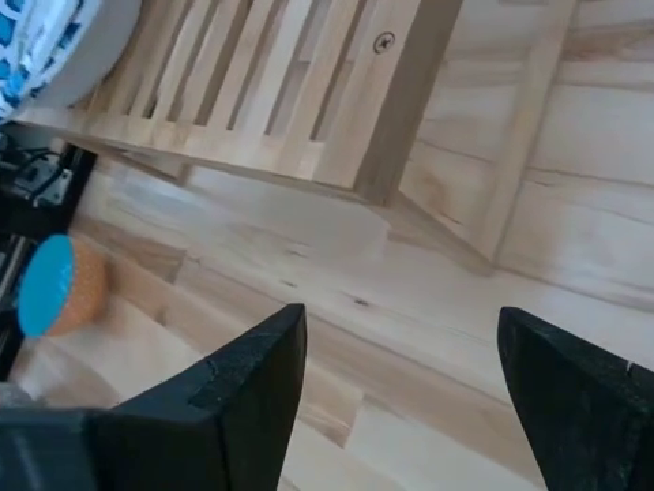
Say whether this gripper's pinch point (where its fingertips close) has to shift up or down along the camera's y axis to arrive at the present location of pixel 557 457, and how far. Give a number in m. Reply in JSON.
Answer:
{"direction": "down", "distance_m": 0.019}

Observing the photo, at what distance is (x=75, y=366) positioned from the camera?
57.5 centimetres

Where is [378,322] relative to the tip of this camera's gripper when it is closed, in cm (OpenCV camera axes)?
(2.0, 4.0, 22.9)

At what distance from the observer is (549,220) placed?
28.0 cm

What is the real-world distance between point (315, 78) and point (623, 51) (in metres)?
0.229

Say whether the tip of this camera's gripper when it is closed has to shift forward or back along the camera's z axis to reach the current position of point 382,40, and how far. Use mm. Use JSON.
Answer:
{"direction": "forward", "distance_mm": 66}

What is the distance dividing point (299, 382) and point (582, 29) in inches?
13.00

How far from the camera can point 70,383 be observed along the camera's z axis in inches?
22.54

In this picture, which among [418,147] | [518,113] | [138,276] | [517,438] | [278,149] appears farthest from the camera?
[138,276]

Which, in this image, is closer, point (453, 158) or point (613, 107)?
point (613, 107)

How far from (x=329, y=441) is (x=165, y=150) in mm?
235

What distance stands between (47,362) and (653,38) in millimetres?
743

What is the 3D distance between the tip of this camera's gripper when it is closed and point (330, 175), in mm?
77

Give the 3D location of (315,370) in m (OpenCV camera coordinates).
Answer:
(-0.009, 0.101, 0.359)

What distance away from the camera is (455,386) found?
0.950 ft

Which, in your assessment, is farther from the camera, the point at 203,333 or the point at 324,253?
the point at 203,333

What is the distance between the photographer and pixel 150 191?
1.910 ft

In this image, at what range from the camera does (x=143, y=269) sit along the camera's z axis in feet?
1.782

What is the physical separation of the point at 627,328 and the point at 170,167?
0.505m

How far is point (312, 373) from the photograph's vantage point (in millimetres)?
360

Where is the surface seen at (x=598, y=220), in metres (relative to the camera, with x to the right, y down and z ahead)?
(0.170, -0.016, 0.263)

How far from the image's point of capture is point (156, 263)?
1.743 ft

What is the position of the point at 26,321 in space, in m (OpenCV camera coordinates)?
(-0.362, 0.092, 0.564)

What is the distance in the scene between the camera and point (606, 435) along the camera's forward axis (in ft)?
0.206

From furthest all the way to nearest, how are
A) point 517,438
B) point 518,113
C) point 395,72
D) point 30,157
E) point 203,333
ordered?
point 30,157
point 203,333
point 518,113
point 517,438
point 395,72

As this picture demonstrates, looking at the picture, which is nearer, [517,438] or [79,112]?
[517,438]

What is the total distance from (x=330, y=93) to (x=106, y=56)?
20.2 centimetres
